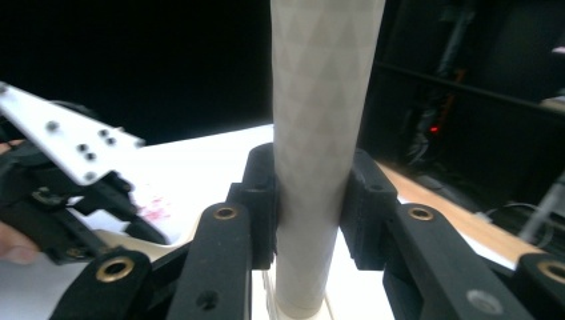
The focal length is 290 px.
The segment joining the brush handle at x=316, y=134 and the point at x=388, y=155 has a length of 64.3 in.
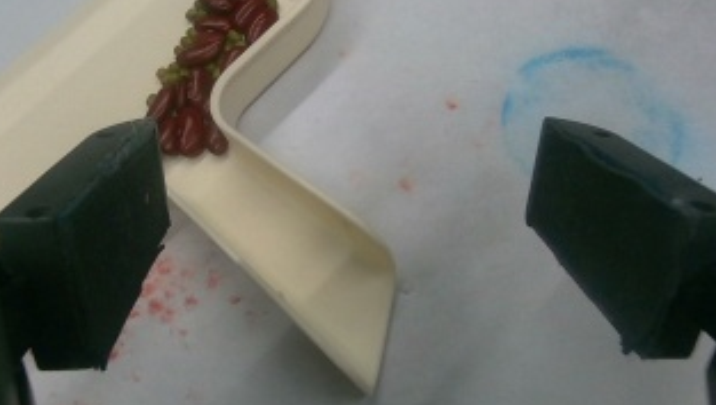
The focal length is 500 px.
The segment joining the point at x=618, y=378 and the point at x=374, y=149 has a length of 3.2 in.
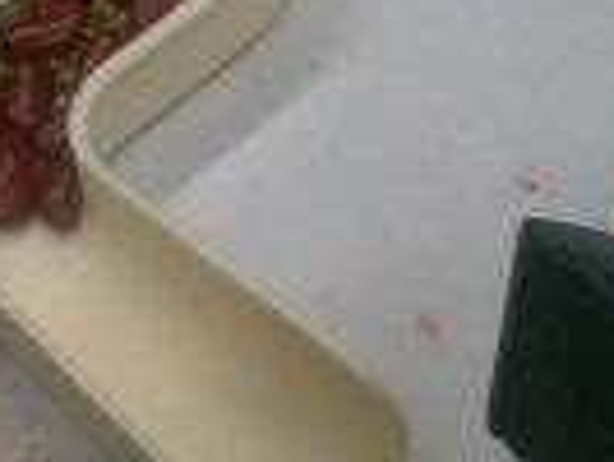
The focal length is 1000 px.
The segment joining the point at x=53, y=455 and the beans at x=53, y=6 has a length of 3.3 in.
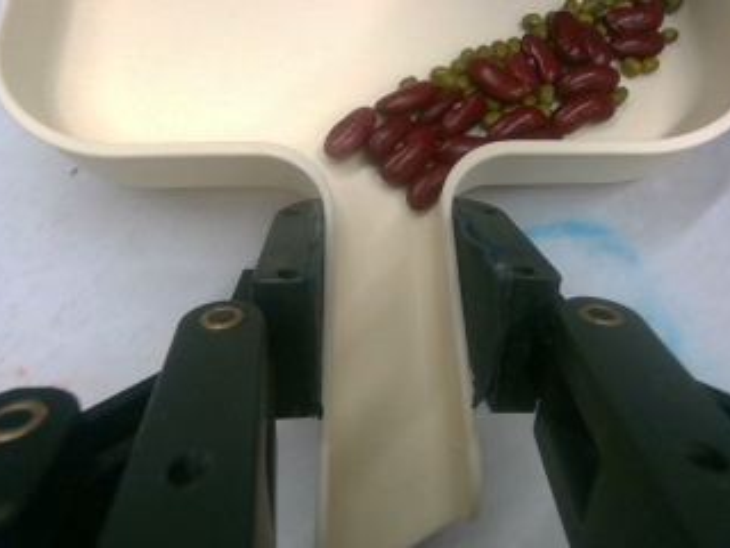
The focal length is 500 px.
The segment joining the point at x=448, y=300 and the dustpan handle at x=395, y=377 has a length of 0.7 in.
